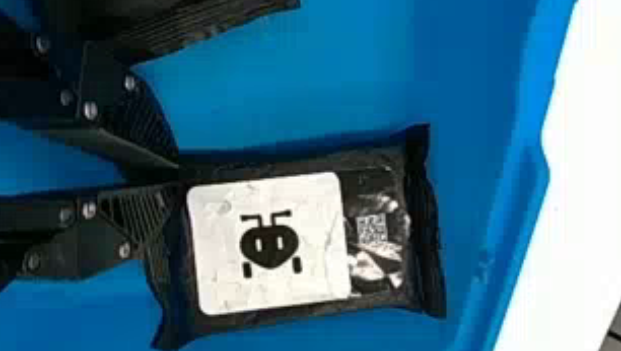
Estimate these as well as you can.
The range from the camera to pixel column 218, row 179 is 18 centimeters.
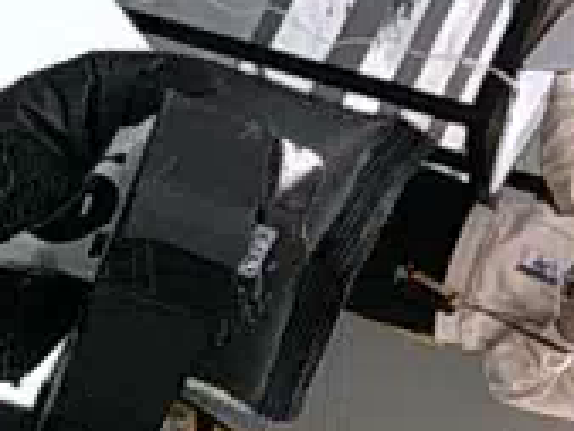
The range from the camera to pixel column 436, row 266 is 158 centimeters.
